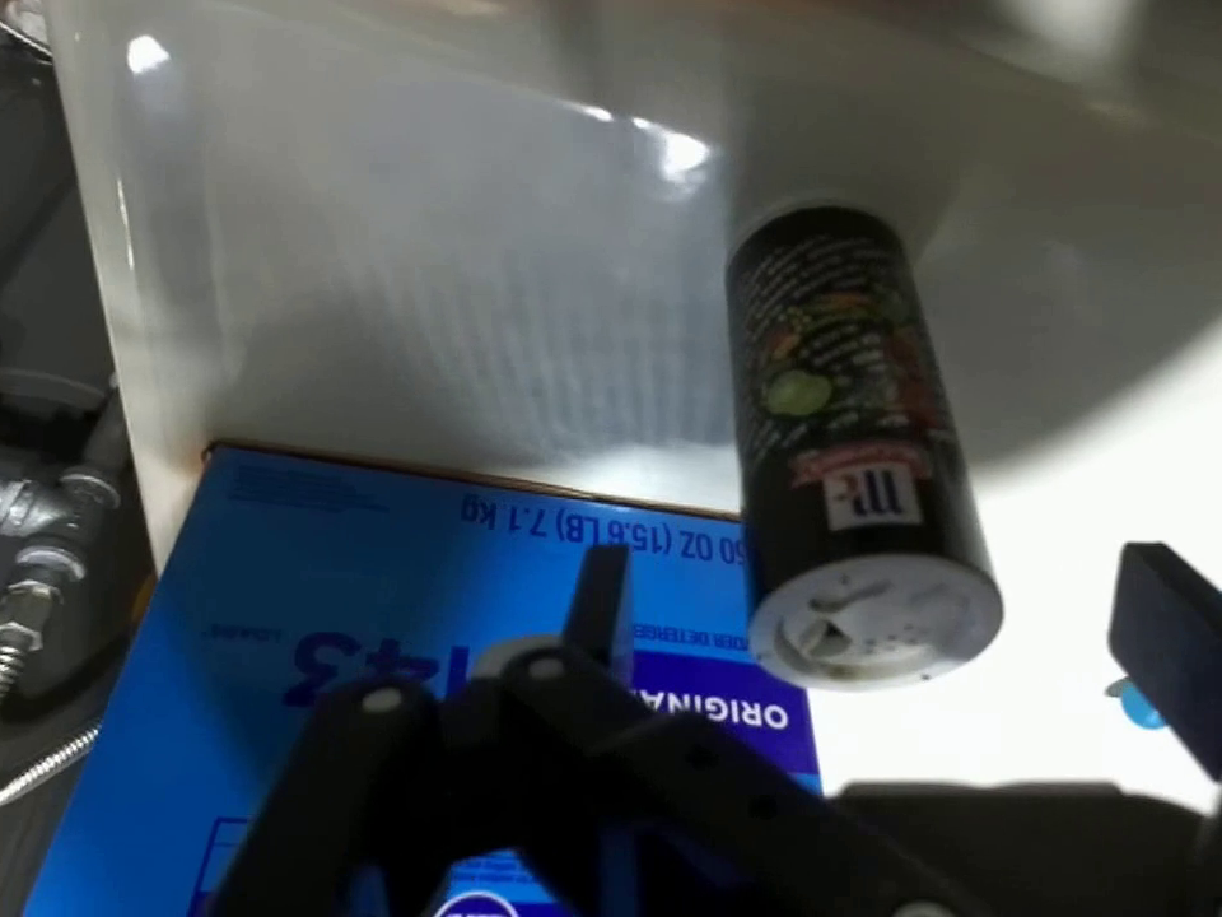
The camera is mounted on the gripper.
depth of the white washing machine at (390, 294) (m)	0.21
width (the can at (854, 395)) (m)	0.04
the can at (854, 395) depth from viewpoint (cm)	16
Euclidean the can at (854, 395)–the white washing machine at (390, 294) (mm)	111
